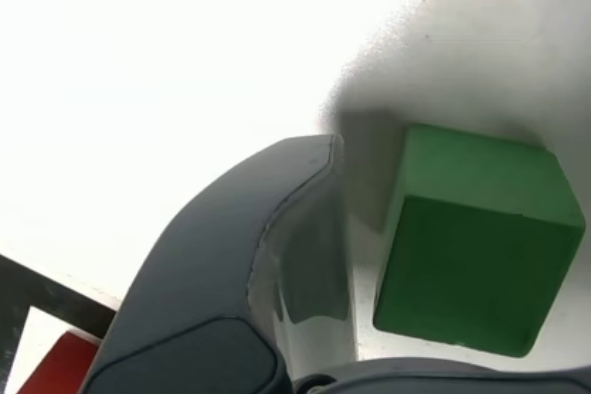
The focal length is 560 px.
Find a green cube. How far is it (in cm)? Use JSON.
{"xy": [485, 230], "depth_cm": 12.0}
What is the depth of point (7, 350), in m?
0.23
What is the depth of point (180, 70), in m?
0.15
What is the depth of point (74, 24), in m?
0.15
